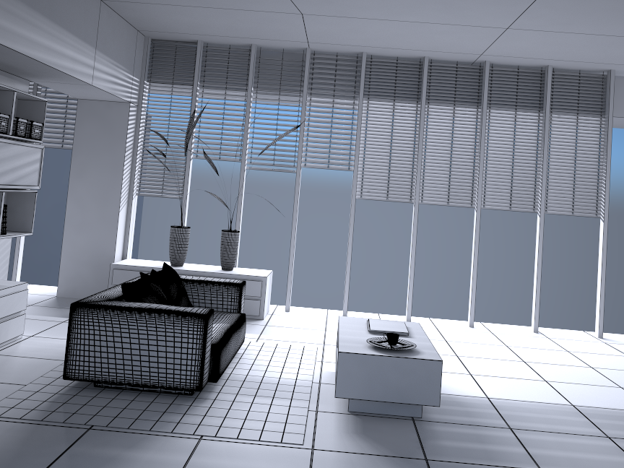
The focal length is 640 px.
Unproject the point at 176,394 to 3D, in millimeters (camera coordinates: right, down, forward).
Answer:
(-867, 1017, 4273)

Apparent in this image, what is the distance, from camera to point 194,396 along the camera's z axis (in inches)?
168

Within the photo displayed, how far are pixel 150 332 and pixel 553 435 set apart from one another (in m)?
2.57

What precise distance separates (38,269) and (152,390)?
40.0ft

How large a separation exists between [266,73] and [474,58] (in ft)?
8.00

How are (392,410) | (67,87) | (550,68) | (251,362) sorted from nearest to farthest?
1. (392,410)
2. (251,362)
3. (67,87)
4. (550,68)

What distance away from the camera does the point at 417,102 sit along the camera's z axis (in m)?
7.58

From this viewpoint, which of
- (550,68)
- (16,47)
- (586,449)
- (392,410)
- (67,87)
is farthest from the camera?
(550,68)

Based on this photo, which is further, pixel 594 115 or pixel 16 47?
pixel 594 115

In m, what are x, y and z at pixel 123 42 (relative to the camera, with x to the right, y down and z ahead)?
(-2.03, -2.05, 6.65)

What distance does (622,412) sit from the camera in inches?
183

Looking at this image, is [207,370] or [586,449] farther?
[207,370]

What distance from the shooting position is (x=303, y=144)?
7.44 m

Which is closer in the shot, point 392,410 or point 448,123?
point 392,410

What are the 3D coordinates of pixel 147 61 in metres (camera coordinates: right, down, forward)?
(-1.95, -2.04, 7.38)

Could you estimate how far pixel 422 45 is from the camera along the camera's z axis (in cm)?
668

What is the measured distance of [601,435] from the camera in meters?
4.12

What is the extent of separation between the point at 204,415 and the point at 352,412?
92cm

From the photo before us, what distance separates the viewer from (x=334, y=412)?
13.7ft

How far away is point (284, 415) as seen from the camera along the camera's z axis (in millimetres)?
4041

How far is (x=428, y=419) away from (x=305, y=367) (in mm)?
1248

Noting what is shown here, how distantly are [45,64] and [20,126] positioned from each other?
669 millimetres

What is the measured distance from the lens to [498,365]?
5683 mm
